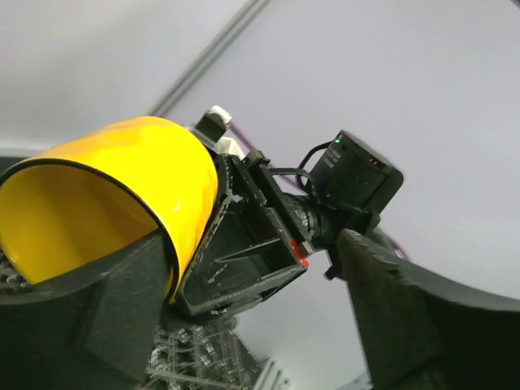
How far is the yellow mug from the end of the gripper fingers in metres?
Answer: 0.103 m away.
